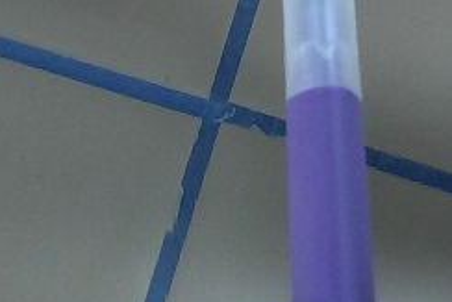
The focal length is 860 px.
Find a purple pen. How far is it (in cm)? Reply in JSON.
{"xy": [330, 225], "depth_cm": 15.6}
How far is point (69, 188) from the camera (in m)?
0.420
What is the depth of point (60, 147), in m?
0.420
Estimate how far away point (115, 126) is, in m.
0.423
